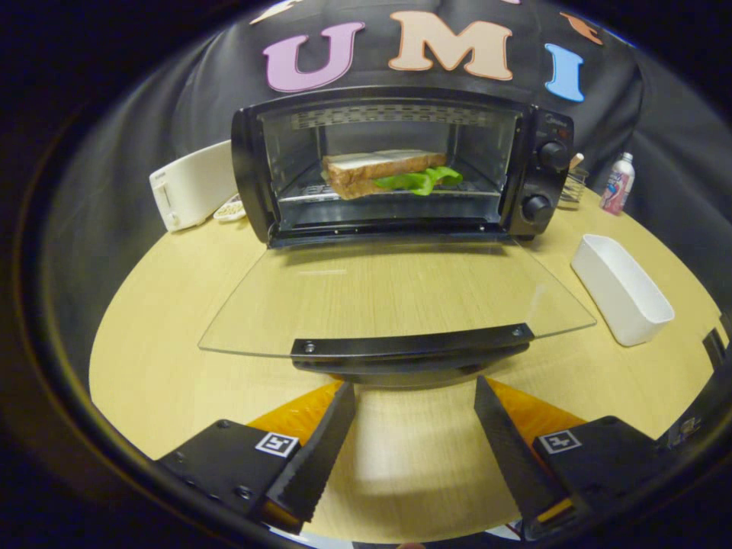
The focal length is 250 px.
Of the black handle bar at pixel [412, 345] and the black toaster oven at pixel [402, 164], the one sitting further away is the black toaster oven.
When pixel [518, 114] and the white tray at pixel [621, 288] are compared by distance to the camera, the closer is the white tray at pixel [621, 288].
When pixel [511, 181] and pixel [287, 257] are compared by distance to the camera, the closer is pixel [511, 181].
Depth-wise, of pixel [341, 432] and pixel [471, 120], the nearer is pixel [341, 432].
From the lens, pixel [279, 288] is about 22 centimetres away.
